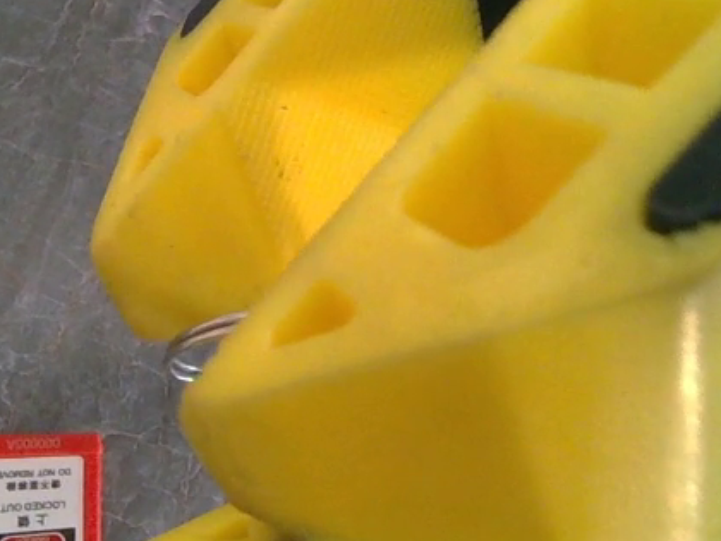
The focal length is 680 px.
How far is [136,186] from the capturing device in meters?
0.07

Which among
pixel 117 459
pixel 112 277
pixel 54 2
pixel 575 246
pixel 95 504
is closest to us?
pixel 575 246

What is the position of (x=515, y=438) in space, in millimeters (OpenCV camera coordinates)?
(9, 10, 42)

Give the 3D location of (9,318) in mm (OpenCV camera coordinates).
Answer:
(-113, 16, 208)

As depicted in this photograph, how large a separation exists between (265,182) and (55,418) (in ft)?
0.55

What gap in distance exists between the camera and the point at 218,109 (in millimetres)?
69

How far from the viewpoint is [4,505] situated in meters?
0.17

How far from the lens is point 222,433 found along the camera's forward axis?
0.05 meters

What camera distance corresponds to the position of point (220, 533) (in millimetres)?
75

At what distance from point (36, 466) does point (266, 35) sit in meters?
0.16

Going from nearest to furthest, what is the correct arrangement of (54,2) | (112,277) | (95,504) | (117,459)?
(112,277), (95,504), (117,459), (54,2)

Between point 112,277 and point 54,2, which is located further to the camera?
point 54,2

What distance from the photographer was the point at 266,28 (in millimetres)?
72

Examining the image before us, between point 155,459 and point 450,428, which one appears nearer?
point 450,428

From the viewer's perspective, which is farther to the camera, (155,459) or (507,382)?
(155,459)

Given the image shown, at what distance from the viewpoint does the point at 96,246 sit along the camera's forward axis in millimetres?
69

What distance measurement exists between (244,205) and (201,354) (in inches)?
0.72

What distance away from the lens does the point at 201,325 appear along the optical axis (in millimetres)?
77

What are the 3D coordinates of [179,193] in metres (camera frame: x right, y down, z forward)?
(-0.019, -0.008, 0.069)

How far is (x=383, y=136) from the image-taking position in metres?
0.08

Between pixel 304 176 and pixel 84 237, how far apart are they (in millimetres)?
180

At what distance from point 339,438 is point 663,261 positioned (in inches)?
0.90

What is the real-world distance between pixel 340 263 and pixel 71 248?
0.675 ft
